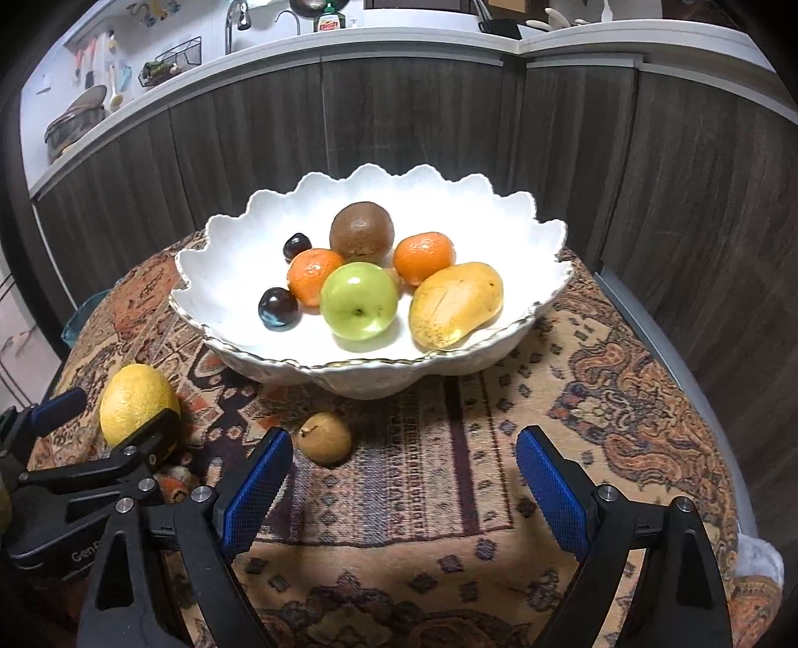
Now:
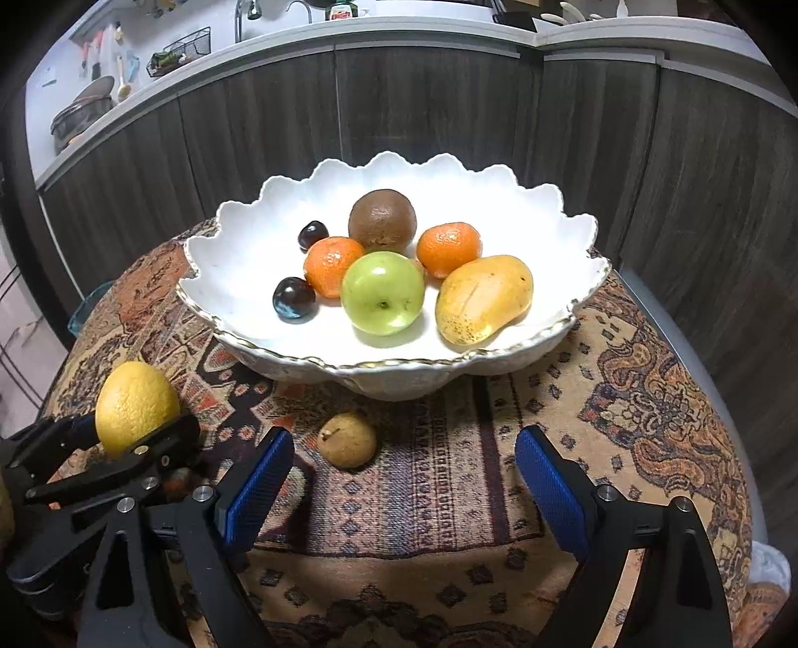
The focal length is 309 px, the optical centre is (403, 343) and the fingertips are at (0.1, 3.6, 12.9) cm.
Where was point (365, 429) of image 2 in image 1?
[340, 426]
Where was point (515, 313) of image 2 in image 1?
[484, 317]
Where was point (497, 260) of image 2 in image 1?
[468, 268]
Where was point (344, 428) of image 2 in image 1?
[321, 425]
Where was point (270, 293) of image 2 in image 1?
[256, 302]
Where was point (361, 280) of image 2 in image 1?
[337, 289]
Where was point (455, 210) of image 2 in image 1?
[432, 220]
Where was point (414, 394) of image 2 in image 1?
[382, 392]
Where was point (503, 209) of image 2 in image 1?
[479, 217]
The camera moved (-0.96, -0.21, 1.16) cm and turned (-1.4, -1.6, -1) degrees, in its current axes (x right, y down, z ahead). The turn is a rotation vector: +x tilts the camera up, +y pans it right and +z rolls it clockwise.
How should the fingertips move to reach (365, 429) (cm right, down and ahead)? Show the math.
In image 1: (340, 426)
Lens distortion: small
Without the rotation = (340, 426) rotated by (1.4, 1.6, 1) degrees = (348, 417)
Shift in x = 348 - 365 = -17 px
Pixels from centre = 348 - 403 = -55 px
Depth = (focal length * move right - pixels from centre * move ahead) / shift = (309 * (-0.96) - (-55) * 1.16) / (-17) = (-296.64 - (-63.8)) / (-17) = -232.84 / (-17) = 13.7 cm
Right of the camera: about -1.8 cm
Down from the camera: about 4.0 cm
From the fingertips = (right, down, depth) - fingertips = (-1.8, 4.0, 13.7) - (0.1, 3.6, 12.9) = (-1.9, 0.4, 0.8) cm
Between the fingers? maybe
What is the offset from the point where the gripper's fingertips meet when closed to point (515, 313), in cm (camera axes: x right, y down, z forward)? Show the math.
In image 1: (484, 317)
Lens distortion: too large to triangulate
Estimated depth: about 16.8 cm
Right of the camera: about 6.4 cm
Down from the camera: about -1.7 cm
From the fingertips = (right, down, depth) - fingertips = (6.4, -1.7, 16.8) - (0.1, 3.6, 12.9) = (6.3, -5.3, 3.9) cm
Between the fingers? no
